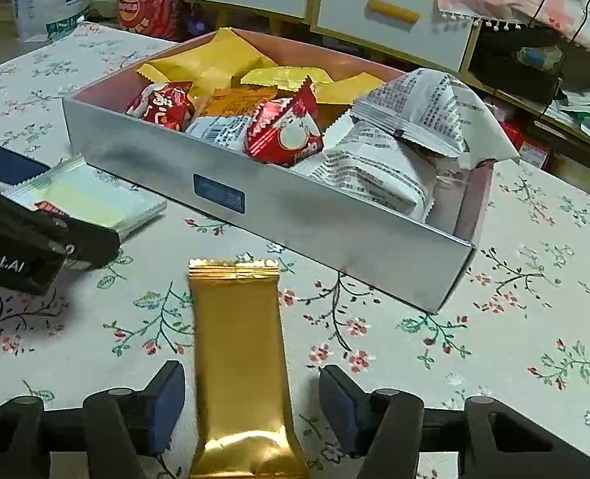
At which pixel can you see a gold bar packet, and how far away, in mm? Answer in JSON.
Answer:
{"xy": [241, 371], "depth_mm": 137}

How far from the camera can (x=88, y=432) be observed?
0.069 m

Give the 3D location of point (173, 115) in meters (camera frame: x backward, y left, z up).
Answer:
(-0.244, 0.071, 0.075)

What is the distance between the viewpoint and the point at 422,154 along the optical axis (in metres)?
0.214

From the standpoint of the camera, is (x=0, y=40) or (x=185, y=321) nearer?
(x=185, y=321)

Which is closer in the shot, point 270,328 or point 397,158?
point 270,328

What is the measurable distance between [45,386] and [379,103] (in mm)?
217

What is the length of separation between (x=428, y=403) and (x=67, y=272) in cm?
18.2

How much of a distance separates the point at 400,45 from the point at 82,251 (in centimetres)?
95.5

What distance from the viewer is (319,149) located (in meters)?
0.213

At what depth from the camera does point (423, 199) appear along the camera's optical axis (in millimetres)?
204

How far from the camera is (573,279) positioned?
0.250 meters

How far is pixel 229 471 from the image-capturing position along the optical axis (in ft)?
0.381

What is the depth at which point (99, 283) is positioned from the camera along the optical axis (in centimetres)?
19.3

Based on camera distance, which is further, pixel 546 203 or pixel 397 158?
pixel 546 203

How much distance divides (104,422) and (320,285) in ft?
0.479

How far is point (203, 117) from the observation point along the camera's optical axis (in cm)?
25.1

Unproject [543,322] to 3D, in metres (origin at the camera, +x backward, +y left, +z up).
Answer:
(-0.217, -0.145, -0.045)
